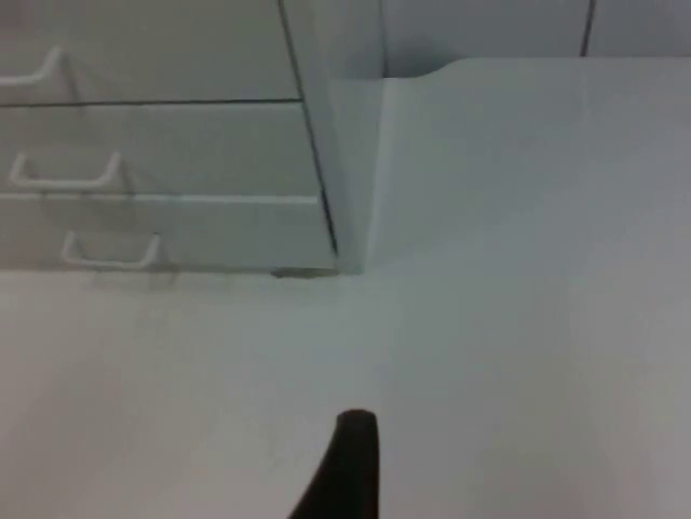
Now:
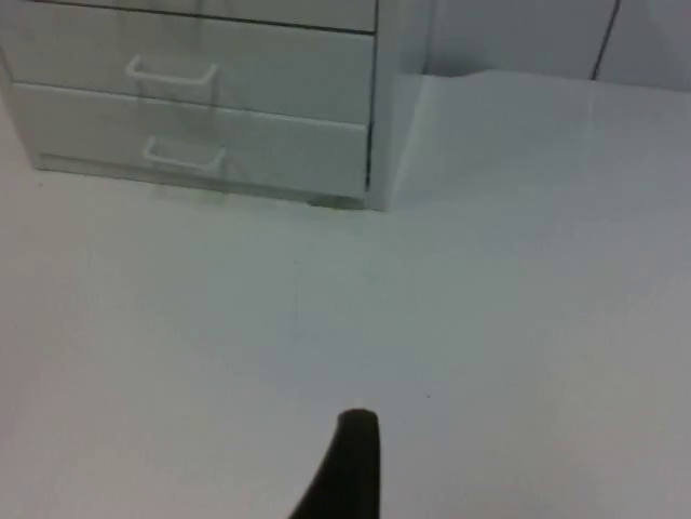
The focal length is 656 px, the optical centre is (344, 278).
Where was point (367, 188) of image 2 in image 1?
[336, 254]
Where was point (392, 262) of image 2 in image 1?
[374, 343]
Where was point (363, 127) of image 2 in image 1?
[315, 197]
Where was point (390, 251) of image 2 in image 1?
[370, 328]
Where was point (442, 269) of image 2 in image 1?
[434, 345]
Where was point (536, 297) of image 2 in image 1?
[550, 370]
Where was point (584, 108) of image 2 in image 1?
[578, 95]
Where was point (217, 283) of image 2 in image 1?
[171, 404]
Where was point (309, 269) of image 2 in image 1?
[277, 368]
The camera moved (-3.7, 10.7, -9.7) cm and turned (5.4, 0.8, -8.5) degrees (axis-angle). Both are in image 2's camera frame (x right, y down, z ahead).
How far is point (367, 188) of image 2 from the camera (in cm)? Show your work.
Same point in image 1: (336, 254)
Lens distortion: small
Without the rotation = (336, 254) rotated by (-5.4, -0.8, 8.5) degrees = (326, 314)
Shift in y = 314 - 188 = 126 px
Pixels from centre = 314 - 278 = 36 px
Depth = (focal length · move down - pixels from centre · move ahead) / shift = (656 · 10.7 - 36 · (-9.7)) / 126 = (7019.2 - (-349.2)) / 126 = 7368.4 / 126 = 58.5 cm
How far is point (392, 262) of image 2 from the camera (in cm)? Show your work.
Same point in image 1: (374, 343)
Lens distortion: small
Without the rotation = (374, 343) rotated by (-5.4, -0.8, 8.5) degrees = (351, 409)
Shift in y = 409 - 262 = 147 px
Pixels from centre = 409 - 278 = 131 px
Depth = (focal length · move down - pixels from centre · move ahead) / shift = (656 · 10.7 - 131 · (-9.7)) / 147 = (7019.2 - (-1270.7)) / 147 = 8289.9 / 147 = 56.4 cm
